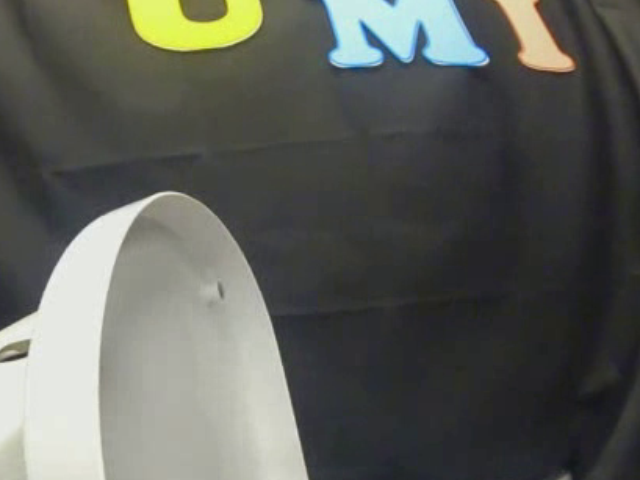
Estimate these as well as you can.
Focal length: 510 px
* **viewer distance to the surface at [262, 266]:** 1027 millimetres
* **measured depth of the surface at [269, 235]:** 1032 millimetres
* **camera depth of the surface at [409, 427]:** 1063 millimetres
* **measured depth of the surface at [512, 69]:** 1119 millimetres
* **the surface at [343, 421] depth:** 1047 millimetres
* **the surface at [352, 465] depth from viewpoint:** 1052 millimetres
* **the surface at [332, 240] camera range:** 1047 millimetres
